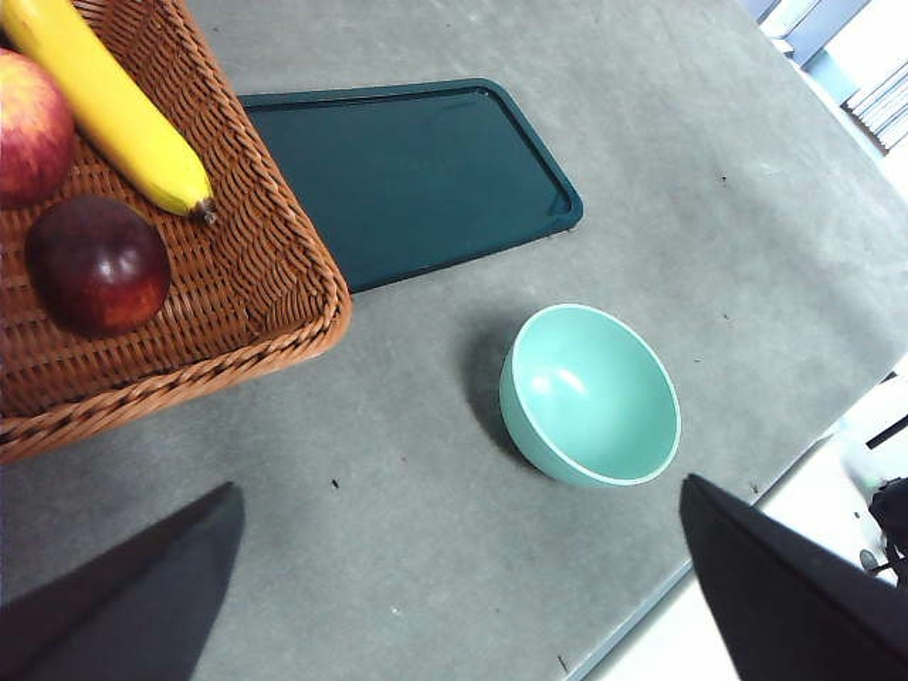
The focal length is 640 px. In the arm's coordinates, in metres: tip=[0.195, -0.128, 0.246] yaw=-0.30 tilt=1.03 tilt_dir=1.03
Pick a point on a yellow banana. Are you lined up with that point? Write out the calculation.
Yellow banana: pixel (112, 101)
Where the gripper would land if lowered vertically: (283, 680)
Error right in the picture ≈ -0.141 m
Error up in the picture ≈ 0.258 m
Picture right, in the arm's axes = (cos(yaw), sin(yaw)) = (cos(-0.30), sin(-0.30)) = (0.955, -0.296)
Picture up, in the arm's axes = (-sin(yaw), cos(yaw)) = (0.296, 0.955)
Move = error right × picture right + error up × picture up = -0.141 × (0.955, -0.296) + 0.258 × (0.296, 0.955) = (-0.058, 0.288) m
New position = tip + move = (0.195, -0.128) + (-0.058, 0.288) = (0.137, 0.160) m
Distance to move = √((-0.058)² + 0.288²) = 0.294 m
Lined up (within 0.02 m)? 0.294 ≥ 0.02, so no
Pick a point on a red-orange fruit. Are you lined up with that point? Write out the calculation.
Red-orange fruit: pixel (33, 124)
Where the gripper would land if lowered vertically: (283, 680)
Error right in the picture ≈ -0.161 m
Error up in the picture ≈ 0.209 m
Picture right, in the arm's axes = (cos(yaw), sin(yaw)) = (cos(-0.30), sin(-0.30)) = (0.955, -0.296)
Picture up, in the arm's axes = (-sin(yaw), cos(yaw)) = (0.296, 0.955)
Move = error right × picture right + error up × picture up = -0.161 × (0.955, -0.296) + 0.209 × (0.296, 0.955) = (-0.092, 0.247) m
New position = tip + move = (0.195, -0.128) + (-0.092, 0.247) = (0.103, 0.119) m
Distance to move = √((-0.092)² + 0.247²) = 0.264 m
Lined up (within 0.02 m)? 0.264 ≥ 0.02, so no
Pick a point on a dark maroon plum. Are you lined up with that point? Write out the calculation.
Dark maroon plum: pixel (95, 264)
Where the gripper would land if lowered vertically: (283, 680)
Error right in the picture ≈ -0.116 m
Error up in the picture ≈ 0.145 m
Picture right, in the arm's axes = (cos(yaw), sin(yaw)) = (cos(-0.30), sin(-0.30)) = (0.955, -0.296)
Picture up, in the arm's axes = (-sin(yaw), cos(yaw)) = (0.296, 0.955)
Move = error right × picture right + error up × picture up = -0.116 × (0.955, -0.296) + 0.145 × (0.296, 0.955) = (-0.068, 0.173) m
New position = tip + move = (0.195, -0.128) + (-0.068, 0.173) = (0.127, 0.045) m
Distance to move = √((-0.068)² + 0.173²) = 0.186 m
Lined up (within 0.02 m)? 0.186 ≥ 0.02, so no
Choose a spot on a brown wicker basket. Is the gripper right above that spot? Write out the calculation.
Brown wicker basket: pixel (270, 270)
Where the gripper would land if lowered vertically: (283, 680)
Error right in the picture ≈ -0.045 m
Error up in the picture ≈ 0.192 m
Picture right, in the arm's axes = (cos(yaw), sin(yaw)) = (cos(-0.30), sin(-0.30)) = (0.955, -0.296)
Picture up, in the arm's axes = (-sin(yaw), cos(yaw)) = (0.296, 0.955)
Move = error right × picture right + error up × picture up = -0.045 × (0.955, -0.296) + 0.192 × (0.296, 0.955) = (0.014, 0.197) m
New position = tip + move = (0.195, -0.128) + (0.014, 0.197) = (0.209, 0.069) m
Distance to move = √(0.014² + 0.197²) = 0.197 m
Lined up (within 0.02 m)? 0.197 ≥ 0.02, so no
